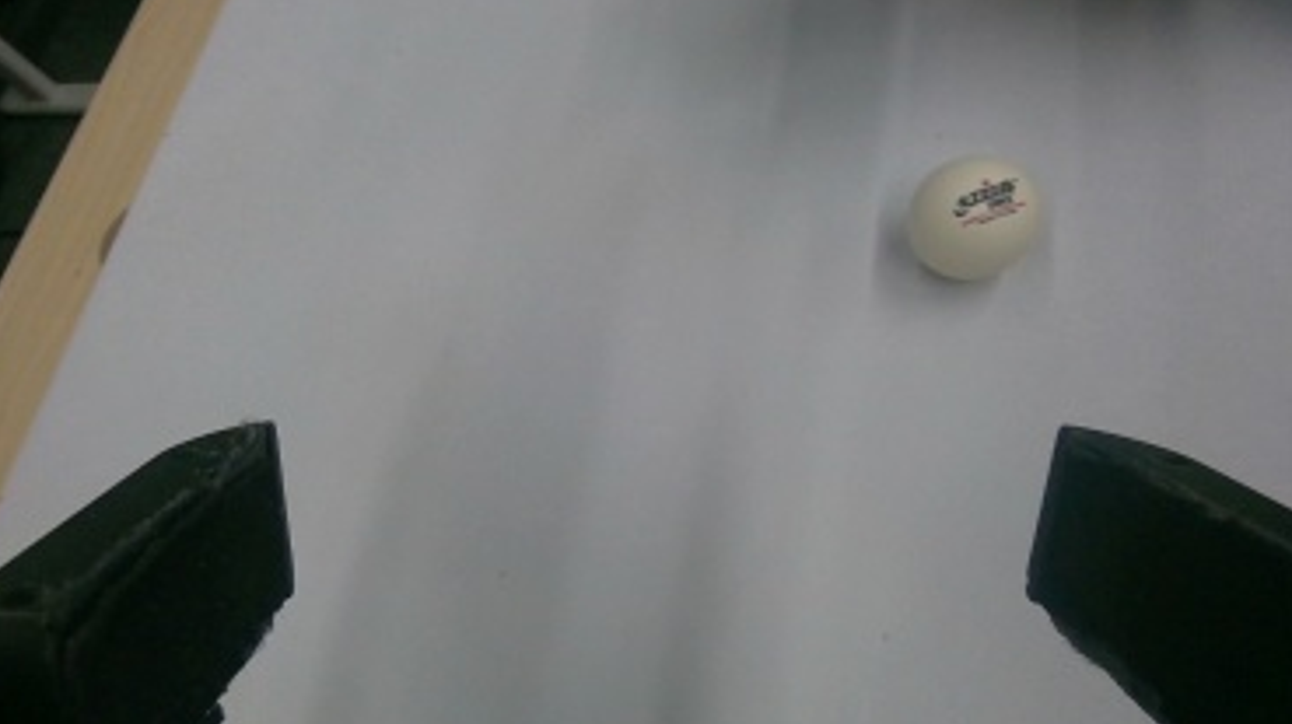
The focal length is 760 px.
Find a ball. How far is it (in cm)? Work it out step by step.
Position in the image: (975, 218)
Edges: (971, 162), (971, 281)
Size in pixels = 281 - 162 = 119 px
True size ≈ 3.7 cm
Depth = focal length * true size / size in pixels = 760 * 3.7 / 119 = 23.6 cm
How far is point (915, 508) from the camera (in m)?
0.240
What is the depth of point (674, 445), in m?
0.267
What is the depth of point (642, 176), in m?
0.312
